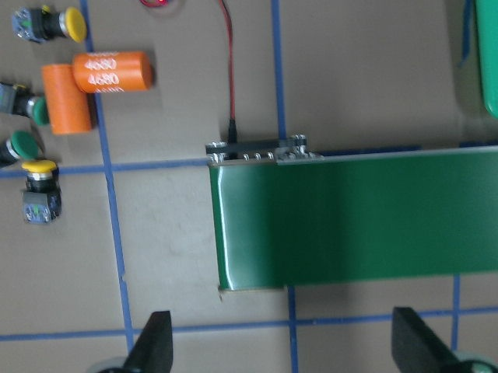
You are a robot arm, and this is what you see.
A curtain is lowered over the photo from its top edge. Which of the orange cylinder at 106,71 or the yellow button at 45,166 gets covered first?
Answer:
the orange cylinder
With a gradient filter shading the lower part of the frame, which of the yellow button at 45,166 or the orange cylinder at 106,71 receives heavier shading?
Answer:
the yellow button
